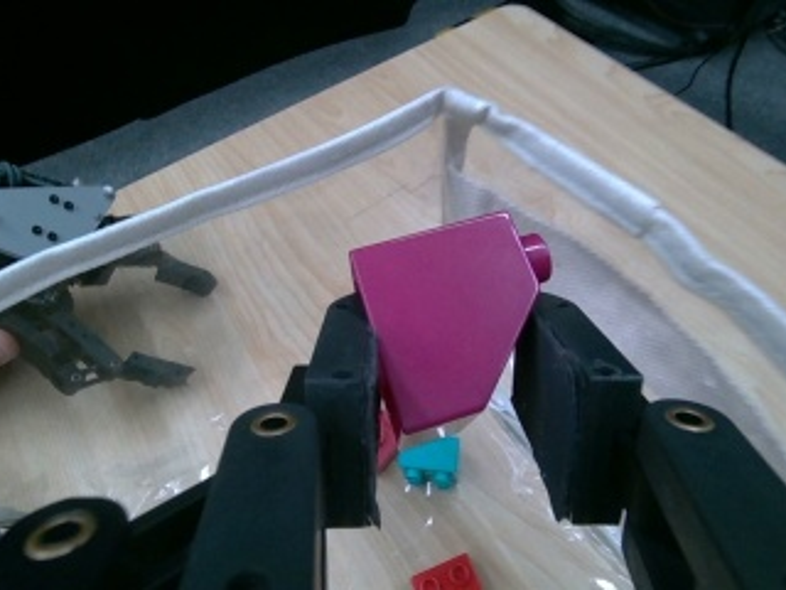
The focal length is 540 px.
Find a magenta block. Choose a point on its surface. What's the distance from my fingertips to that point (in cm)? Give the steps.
Where the fingertips would meet: at (444, 326), depth ~ 11.2 cm
Magenta block: at (443, 323), depth ~ 9.3 cm
Forward = object depth - fingertip depth = 9.3 - 11.2 = -1.9 cm
Right of the fingertips ~ -0.2 cm
Down from the fingertips ~ -0.2 cm
Distance = sqrt(forward**2 + right**2 + down**2) = sqrt((-1.9)**2 + (-0.2)**2 + (-0.2)**2) = 1.9 cm
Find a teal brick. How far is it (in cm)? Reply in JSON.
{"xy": [431, 465], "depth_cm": 28.2}
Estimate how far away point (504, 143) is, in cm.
16.9
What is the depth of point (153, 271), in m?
0.408
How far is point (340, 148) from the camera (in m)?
0.160
